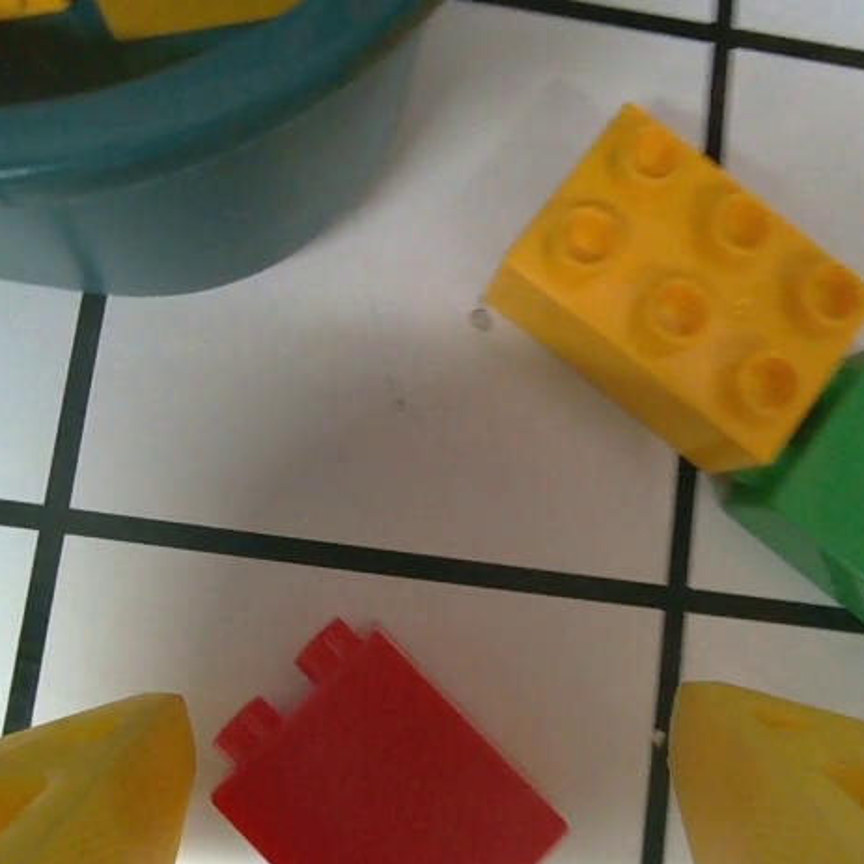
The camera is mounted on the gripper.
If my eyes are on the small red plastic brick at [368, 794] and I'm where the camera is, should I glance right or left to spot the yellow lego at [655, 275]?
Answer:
right
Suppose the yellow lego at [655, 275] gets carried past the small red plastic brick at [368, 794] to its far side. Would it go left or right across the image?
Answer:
left
